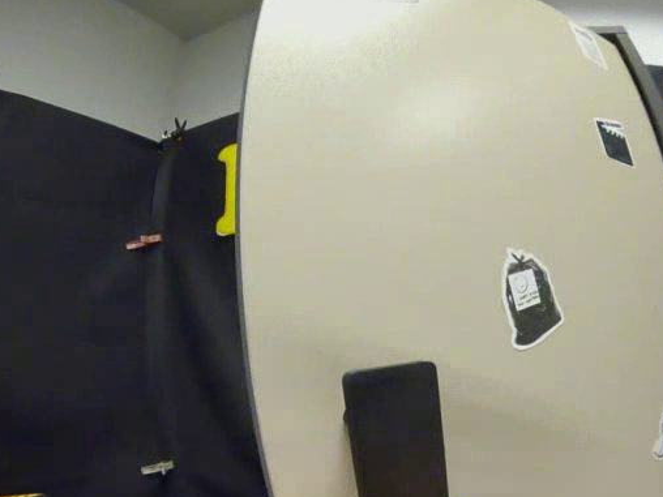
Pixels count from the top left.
From the lens, the spot at (75, 339) is about 69.5 centimetres away.
The estimated distance from the spot at (197, 451) to the spot at (171, 435) is 7.1 centimetres.
The vector from the spot at (432, 37) to the spot at (572, 119) has a length of 9.2 centimetres.
